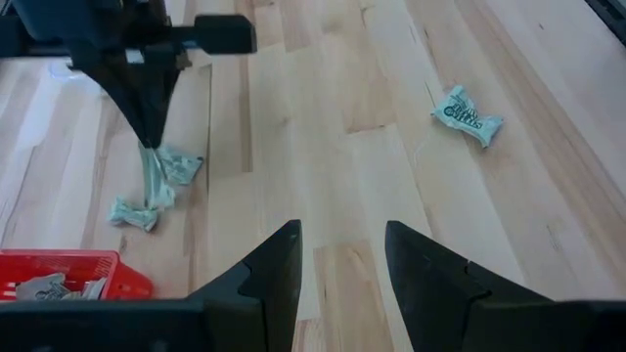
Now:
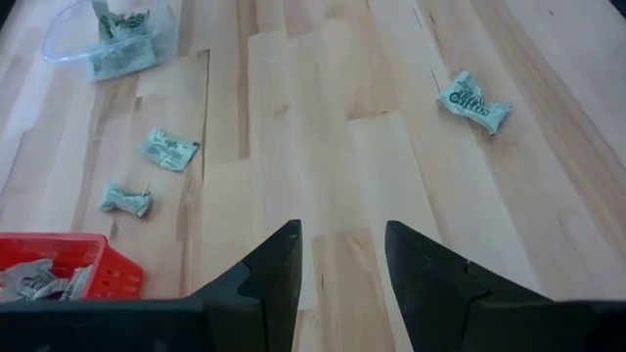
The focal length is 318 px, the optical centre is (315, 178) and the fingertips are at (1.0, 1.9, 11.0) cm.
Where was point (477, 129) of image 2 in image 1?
[471, 141]
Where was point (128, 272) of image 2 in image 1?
[138, 285]
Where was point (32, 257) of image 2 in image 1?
[45, 272]
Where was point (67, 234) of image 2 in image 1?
[79, 250]
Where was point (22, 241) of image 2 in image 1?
[35, 257]
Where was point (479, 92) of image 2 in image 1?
[472, 105]
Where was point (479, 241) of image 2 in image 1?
[474, 250]
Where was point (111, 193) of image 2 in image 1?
[120, 208]
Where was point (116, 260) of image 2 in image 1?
[127, 274]
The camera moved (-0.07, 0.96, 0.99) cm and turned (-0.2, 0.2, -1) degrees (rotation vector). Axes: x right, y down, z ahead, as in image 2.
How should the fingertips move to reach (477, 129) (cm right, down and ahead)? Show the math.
Same point in image 1: (471, 141)
Lens distortion: small
Without the rotation = (471, 141) rotated by (0.2, -0.2, 1) degrees = (470, 143)
Disparity in y = 143 - 129 = 14 px
Pixels from centre = 143 - 178 = -35 px
Depth = (focal length * move down - pixels from centre * move ahead) / disparity = (318 * 0.96 - (-35) * 0.99) / 14 = (305.28 - (-34.65)) / 14 = 339.93 / 14 = 24.3 cm
Right of the camera = (x - centre x) * depth / focal length = (477 - 315) * 24.3 / 318 = 12.4 cm
Down from the camera = (y - centre y) * depth / focal length = (129 - 178) * 24.3 / 318 = -3.7 cm
From the fingertips = (right, down, depth) - fingertips = (12.4, -3.7, 24.3) - (1.0, 1.9, 11.0) = (11.4, -5.6, 13.3) cm
Would closing now pinch that exact spot? no
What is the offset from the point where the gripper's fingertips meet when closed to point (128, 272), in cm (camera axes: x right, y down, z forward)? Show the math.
Same point in image 1: (138, 285)
Lens distortion: small
Without the rotation = (138, 285) rotated by (0.2, -0.2, 1) degrees = (135, 281)
Disparity in y = 281 - 272 = 9 px, too small to triangulate
Depth by eye ≈ 22.6 cm
Right of the camera ≈ -13.5 cm
Down from the camera ≈ 6.7 cm
From the fingertips = (right, down, depth) - fingertips = (-13.5, 6.7, 22.6) - (1.0, 1.9, 11.0) = (-14.5, 4.8, 11.6) cm
Would closing now pinch that exact spot? no
